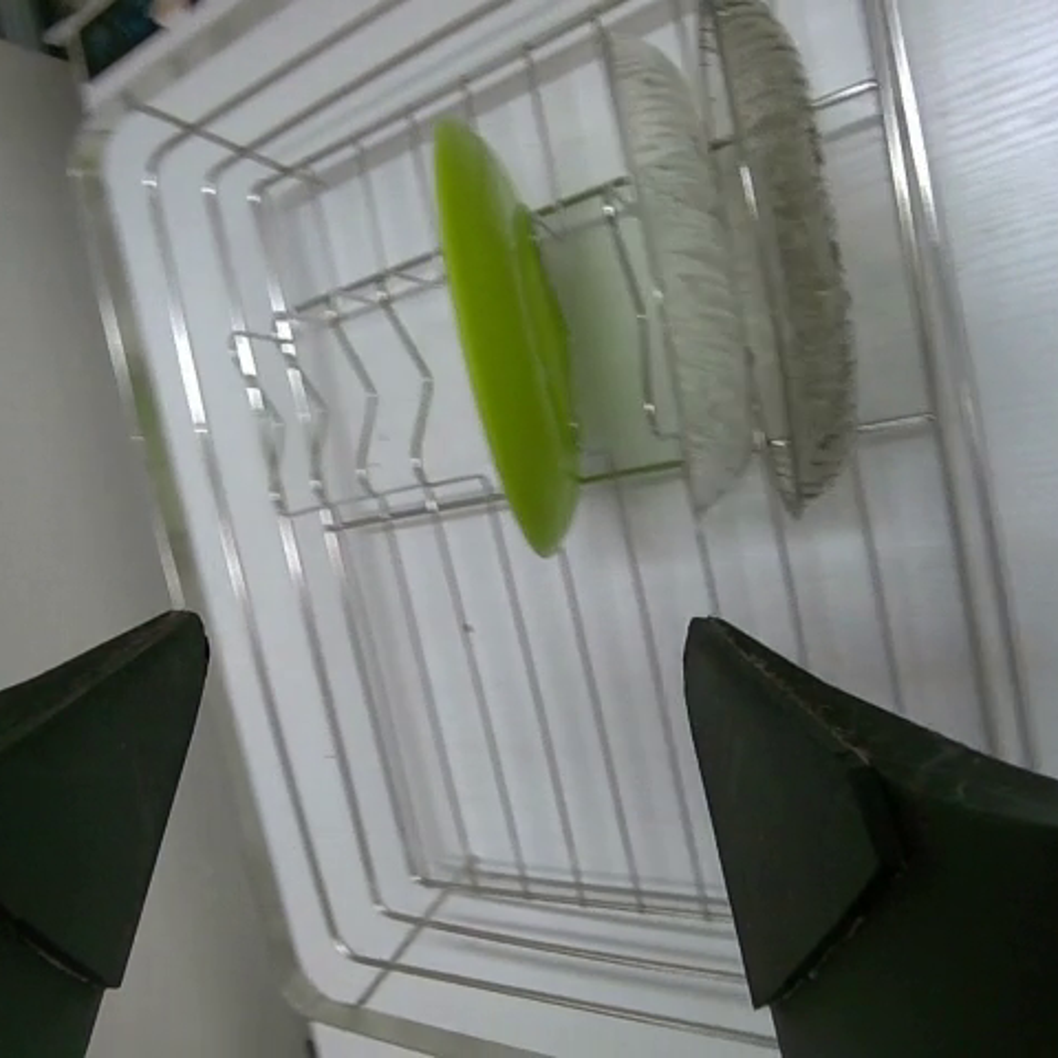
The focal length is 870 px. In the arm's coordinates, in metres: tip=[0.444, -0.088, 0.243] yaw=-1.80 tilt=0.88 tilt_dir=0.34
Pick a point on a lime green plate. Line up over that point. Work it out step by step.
Lime green plate: pixel (512, 366)
Spot straight below the gripper: (778, 493)
Gap right in the image ≈ -0.043 m
Gap up in the image ≈ 0.047 m
Image right, in the arm's axes = (cos(yaw), sin(yaw)) = (cos(-1.80), sin(-1.80)) = (-0.227, -0.974)
Image up, in the arm's axes = (-sin(yaw), cos(yaw)) = (0.974, -0.227)
Move = gap right × image right + gap up × image up = -0.043 × (-0.227, -0.974) + 0.047 × (0.974, -0.227) = (0.056, 0.031) m
New position = tip + move = (0.444, -0.088) + (0.056, 0.031) = (0.500, -0.057) m
Distance to move = √(0.056² + 0.031²) = 0.064 m
Lined up before the move (within 0.02 m)? 0.064 ≥ 0.02, so no
